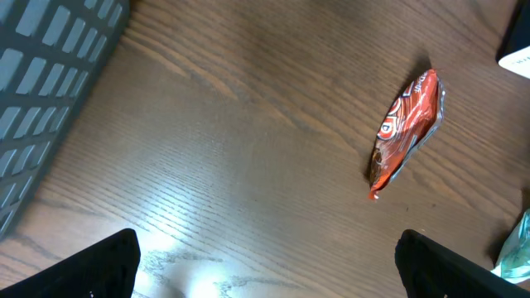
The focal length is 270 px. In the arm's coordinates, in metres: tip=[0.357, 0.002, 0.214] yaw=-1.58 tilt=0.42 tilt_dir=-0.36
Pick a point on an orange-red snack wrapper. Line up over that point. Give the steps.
Orange-red snack wrapper: at (415, 116)
Going straight down, the gripper lands at: (237, 165)
Error right in the picture ~ 0.204 m
Error up in the picture ~ 0.062 m
Picture right, in the arm's axes = (cos(yaw), sin(yaw)) = (cos(-1.58), sin(-1.58)) = (-0.009, -1.000)
Picture up, in the arm's axes = (-sin(yaw), cos(yaw)) = (1.000, -0.009)
Move = error right * picture right + error up * picture up = 0.204 * (-0.009, -1.000) + 0.062 * (1.000, -0.009) = (0.060, -0.205) m
Goal = tip + move = (0.357, 0.002) + (0.060, -0.205) = (0.417, -0.203) m
Length of the move = sqrt(0.060**2 + (-0.205)**2) = 0.214 m
Lined up before moving (within 0.02 m)? 0.214 >= 0.02, so no
